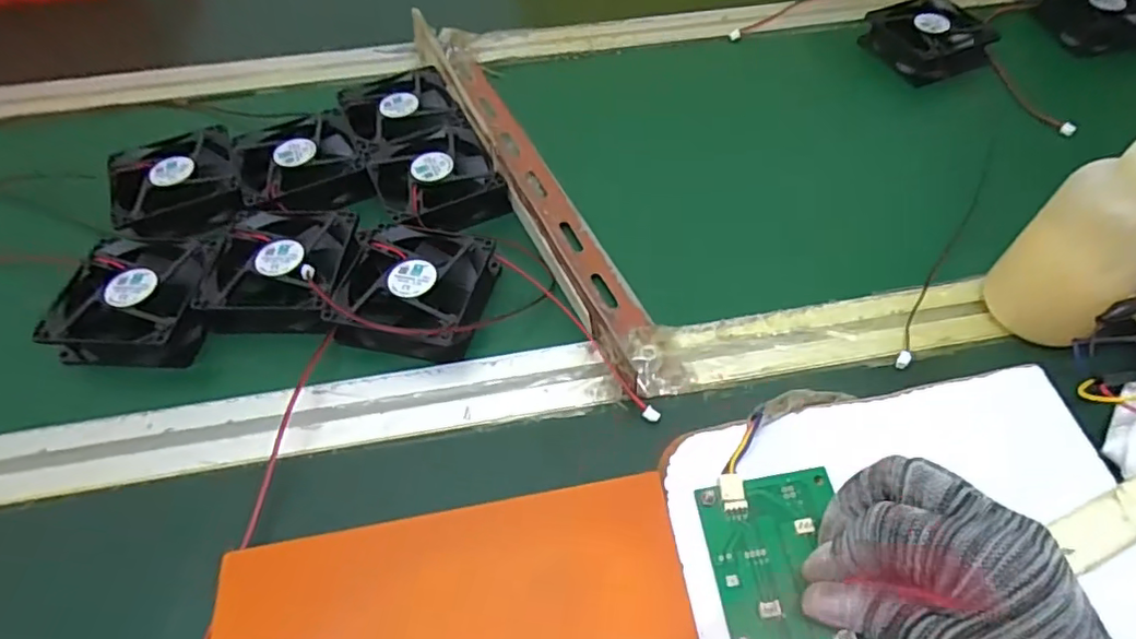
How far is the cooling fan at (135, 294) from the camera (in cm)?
38.3
